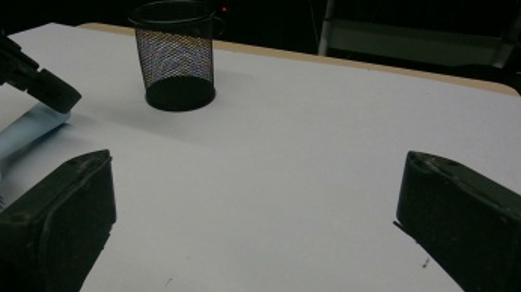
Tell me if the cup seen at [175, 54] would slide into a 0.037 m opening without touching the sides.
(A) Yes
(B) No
(B)

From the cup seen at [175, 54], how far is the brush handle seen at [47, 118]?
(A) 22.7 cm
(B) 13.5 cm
(B)

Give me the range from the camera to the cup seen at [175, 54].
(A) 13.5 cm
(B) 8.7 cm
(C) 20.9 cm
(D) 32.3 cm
(D)

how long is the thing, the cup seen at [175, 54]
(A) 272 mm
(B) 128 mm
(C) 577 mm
(B)

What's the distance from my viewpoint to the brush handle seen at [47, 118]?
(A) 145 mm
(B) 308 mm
(B)

